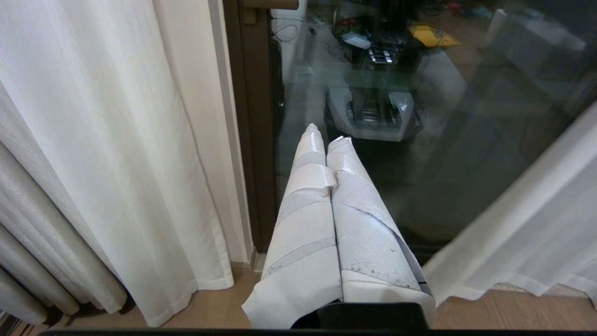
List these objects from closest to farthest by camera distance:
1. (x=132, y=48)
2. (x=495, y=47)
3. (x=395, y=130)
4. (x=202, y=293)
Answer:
(x=132, y=48) < (x=495, y=47) < (x=395, y=130) < (x=202, y=293)

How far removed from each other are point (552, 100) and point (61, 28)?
118.6cm

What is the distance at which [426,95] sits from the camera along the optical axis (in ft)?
2.876

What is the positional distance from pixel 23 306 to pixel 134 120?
93.4 centimetres

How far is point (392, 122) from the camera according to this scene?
94.7 centimetres

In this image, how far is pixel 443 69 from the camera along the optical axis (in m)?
0.821

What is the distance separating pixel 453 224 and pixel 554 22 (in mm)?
792

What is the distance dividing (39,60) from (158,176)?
36.9 cm

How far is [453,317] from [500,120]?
2.652 ft

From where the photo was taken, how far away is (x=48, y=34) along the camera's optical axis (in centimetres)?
53.2

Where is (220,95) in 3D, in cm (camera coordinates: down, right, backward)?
(-20.2, -19.8, -77.3)

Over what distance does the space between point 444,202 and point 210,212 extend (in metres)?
0.870

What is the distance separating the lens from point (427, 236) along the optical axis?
133.3 cm

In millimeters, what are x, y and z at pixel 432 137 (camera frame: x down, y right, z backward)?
(-119, 429, -976)

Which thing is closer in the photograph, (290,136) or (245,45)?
(245,45)

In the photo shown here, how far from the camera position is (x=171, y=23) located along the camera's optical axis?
2.143 ft

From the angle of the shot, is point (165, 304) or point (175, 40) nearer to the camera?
point (175, 40)

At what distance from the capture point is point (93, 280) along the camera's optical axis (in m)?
1.009

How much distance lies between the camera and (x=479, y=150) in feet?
3.255

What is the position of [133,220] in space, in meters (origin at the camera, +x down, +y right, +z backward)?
(0.126, -0.462, -0.848)

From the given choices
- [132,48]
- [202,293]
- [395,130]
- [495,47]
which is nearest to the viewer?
[132,48]

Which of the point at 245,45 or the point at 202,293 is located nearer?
the point at 245,45

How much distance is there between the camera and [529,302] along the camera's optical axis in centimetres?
128.5
